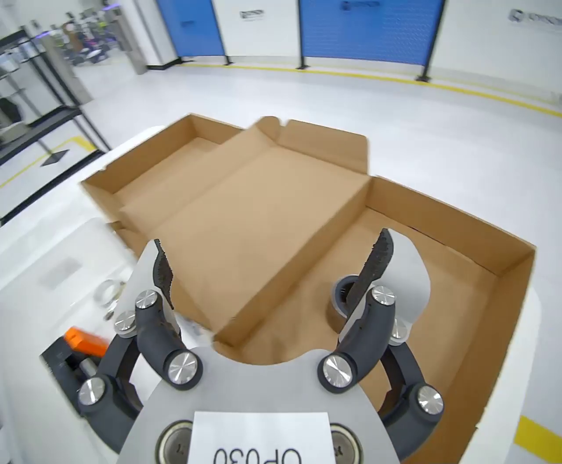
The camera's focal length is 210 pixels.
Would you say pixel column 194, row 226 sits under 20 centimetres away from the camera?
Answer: no
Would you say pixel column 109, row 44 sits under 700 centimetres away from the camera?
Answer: yes
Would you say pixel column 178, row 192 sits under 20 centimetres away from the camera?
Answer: no
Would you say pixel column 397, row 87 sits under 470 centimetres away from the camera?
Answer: yes
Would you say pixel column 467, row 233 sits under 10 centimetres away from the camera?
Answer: no
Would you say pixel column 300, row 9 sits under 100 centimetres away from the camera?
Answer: no
